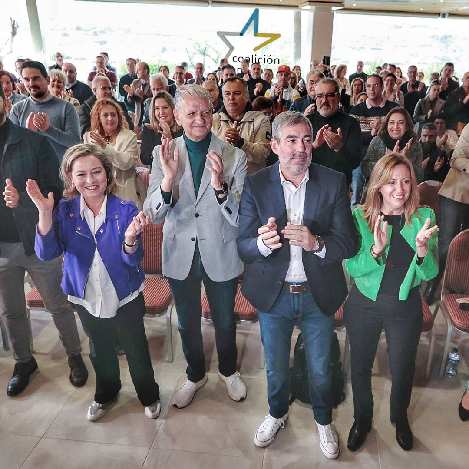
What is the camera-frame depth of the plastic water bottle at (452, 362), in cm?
279.9
